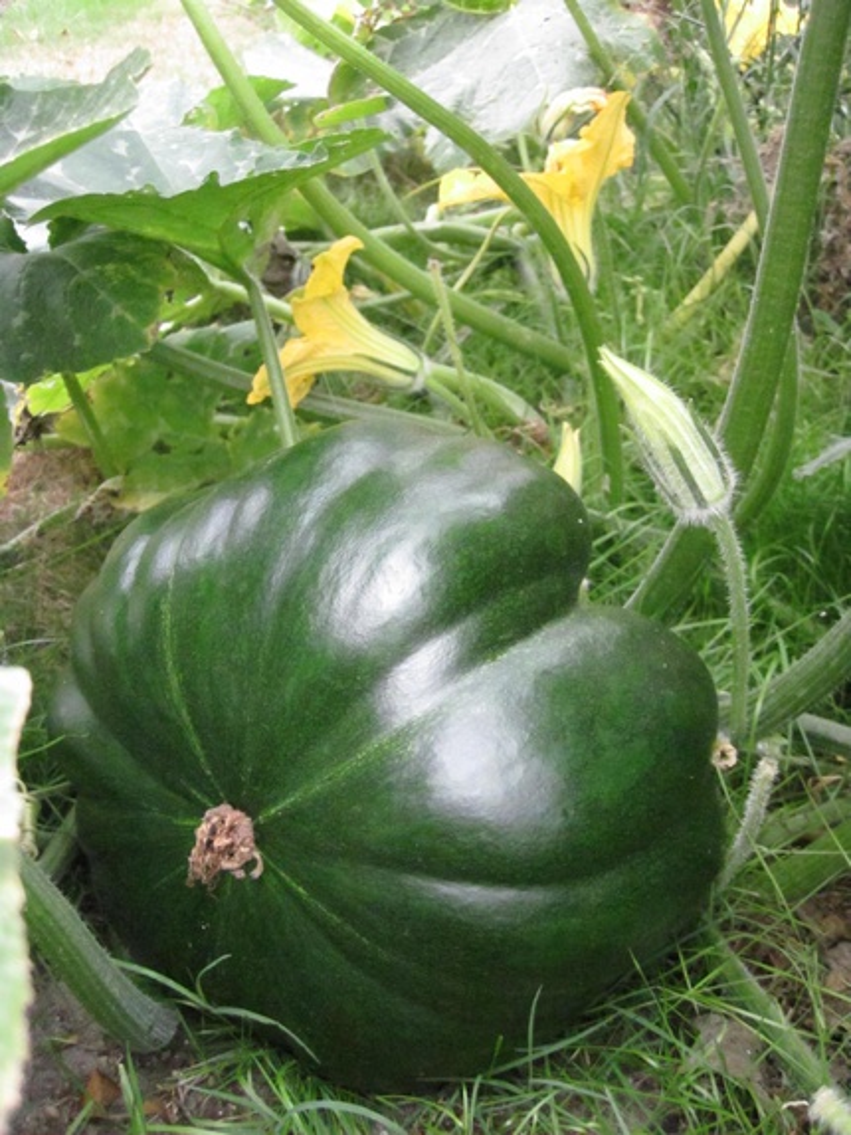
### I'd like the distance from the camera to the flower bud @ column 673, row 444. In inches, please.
It's roughly 40.5 in from the lens.

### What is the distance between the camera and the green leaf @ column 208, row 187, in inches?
Its depth is about 44.3 in.

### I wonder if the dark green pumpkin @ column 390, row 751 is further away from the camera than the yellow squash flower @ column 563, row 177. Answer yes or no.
no

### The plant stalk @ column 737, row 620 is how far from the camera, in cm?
Estimated at 106.8 cm.

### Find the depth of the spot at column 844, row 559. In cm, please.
Somewhere near 134.5 cm.

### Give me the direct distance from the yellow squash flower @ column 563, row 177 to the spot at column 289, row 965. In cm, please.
About 50.6 cm, straight-line.

